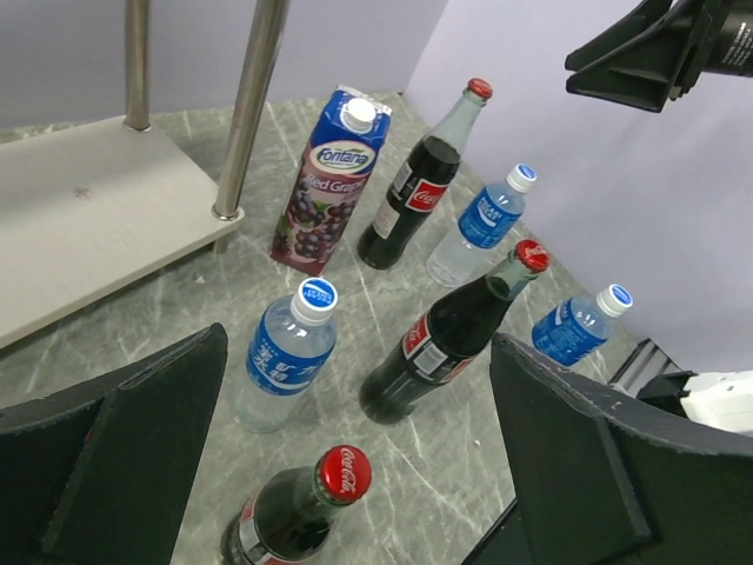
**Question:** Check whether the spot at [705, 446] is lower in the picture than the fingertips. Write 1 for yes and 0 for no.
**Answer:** 1.

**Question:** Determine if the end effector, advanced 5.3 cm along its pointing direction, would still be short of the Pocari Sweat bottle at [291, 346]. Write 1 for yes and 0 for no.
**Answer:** 1

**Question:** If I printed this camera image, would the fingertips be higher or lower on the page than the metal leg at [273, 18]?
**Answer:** The fingertips are lower in the camera image.

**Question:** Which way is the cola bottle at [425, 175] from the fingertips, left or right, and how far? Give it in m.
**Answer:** Looks like 0.060 m right.

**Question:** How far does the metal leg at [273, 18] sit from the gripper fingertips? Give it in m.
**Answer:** roughly 0.315 m

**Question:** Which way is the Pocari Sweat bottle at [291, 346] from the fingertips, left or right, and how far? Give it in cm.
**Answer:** It comes to 5.8 cm left.

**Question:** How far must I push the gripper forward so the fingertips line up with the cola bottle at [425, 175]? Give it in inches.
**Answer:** 14.1 in more.

